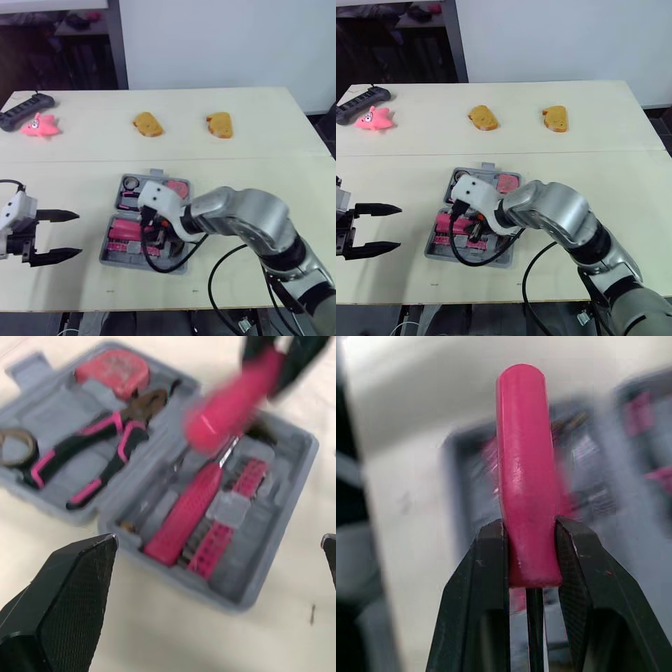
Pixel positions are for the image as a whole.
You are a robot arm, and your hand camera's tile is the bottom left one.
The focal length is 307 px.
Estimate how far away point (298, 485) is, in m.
0.26
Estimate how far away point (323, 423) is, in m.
0.34
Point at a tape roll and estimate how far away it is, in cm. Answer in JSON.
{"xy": [0, 444], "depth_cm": 23.4}
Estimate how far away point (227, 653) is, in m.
0.19
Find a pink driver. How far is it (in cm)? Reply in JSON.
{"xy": [188, 509], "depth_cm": 22.1}
